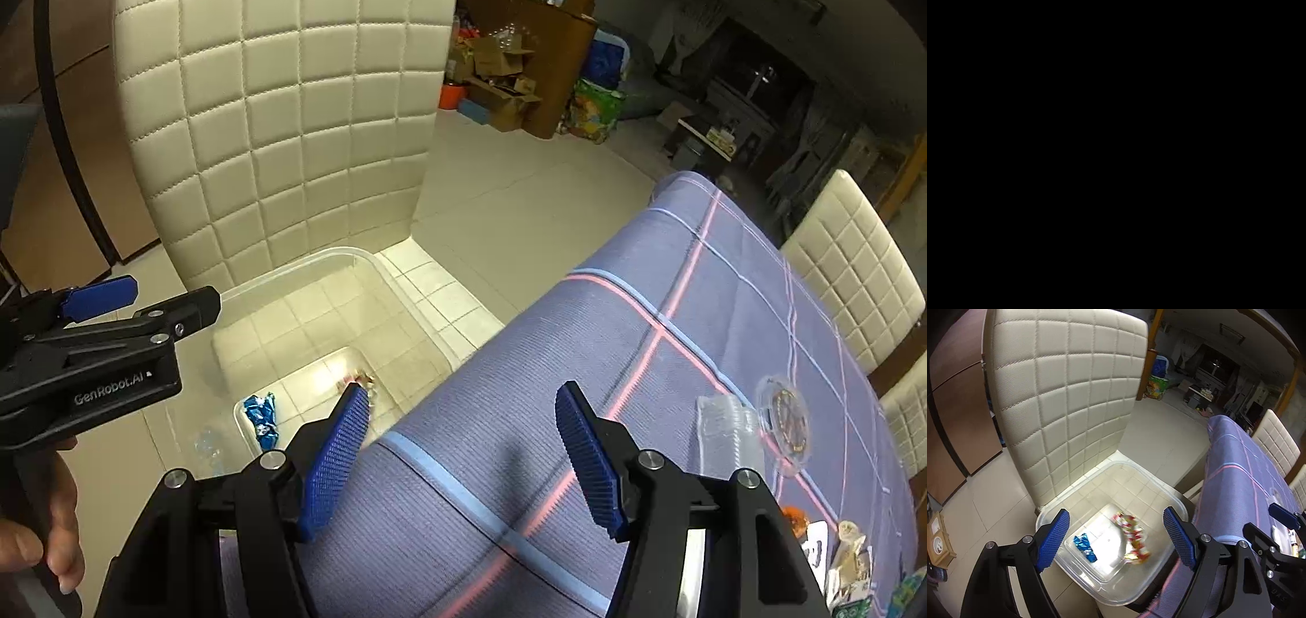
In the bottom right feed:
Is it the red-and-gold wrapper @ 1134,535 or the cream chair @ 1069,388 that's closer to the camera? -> Depth-wise, of the red-and-gold wrapper @ 1134,535 and the cream chair @ 1069,388, the nearer is the cream chair.
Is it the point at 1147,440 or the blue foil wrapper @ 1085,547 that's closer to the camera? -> Depth-wise, of the point at 1147,440 and the blue foil wrapper @ 1085,547, the nearer is the blue foil wrapper @ 1085,547.
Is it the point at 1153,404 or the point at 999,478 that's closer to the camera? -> Depth-wise, of the point at 1153,404 and the point at 999,478, the nearer is the point at 999,478.
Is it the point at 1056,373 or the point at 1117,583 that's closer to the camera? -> Depth-wise, of the point at 1056,373 and the point at 1117,583, the nearer is the point at 1056,373.
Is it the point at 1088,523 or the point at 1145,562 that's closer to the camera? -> Depth-wise, of the point at 1088,523 and the point at 1145,562, the nearer is the point at 1145,562.
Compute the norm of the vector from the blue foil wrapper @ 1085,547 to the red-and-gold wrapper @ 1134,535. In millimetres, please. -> The direct distance between the blue foil wrapper @ 1085,547 and the red-and-gold wrapper @ 1134,535 works out to 135 mm.
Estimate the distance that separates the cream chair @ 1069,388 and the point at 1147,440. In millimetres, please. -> The vector from the cream chair @ 1069,388 to the point at 1147,440 has a length of 1338 mm.
